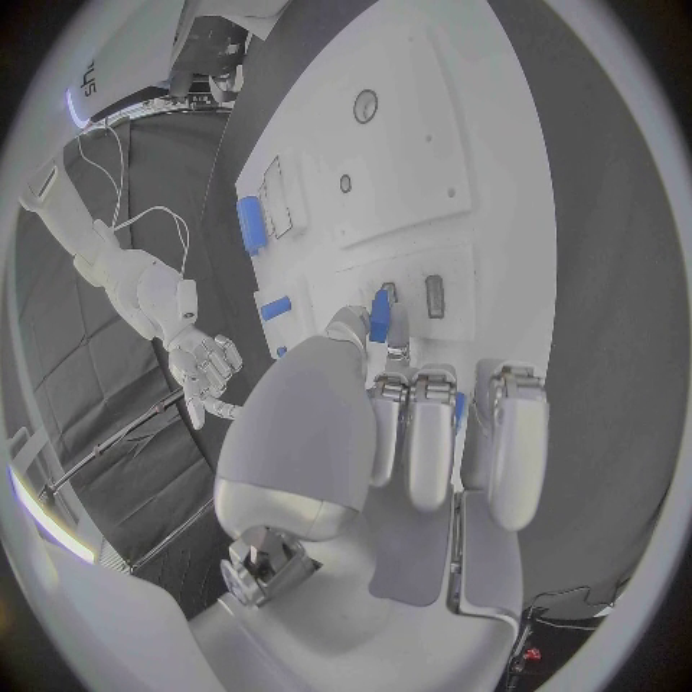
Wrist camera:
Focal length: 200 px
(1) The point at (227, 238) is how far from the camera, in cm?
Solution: about 38.4 cm
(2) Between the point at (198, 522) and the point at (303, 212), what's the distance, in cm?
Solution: about 125.2 cm
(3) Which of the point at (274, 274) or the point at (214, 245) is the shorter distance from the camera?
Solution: the point at (274, 274)
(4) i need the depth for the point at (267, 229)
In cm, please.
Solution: about 24.0 cm
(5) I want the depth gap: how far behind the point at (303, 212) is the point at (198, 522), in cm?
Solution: about 50.5 cm
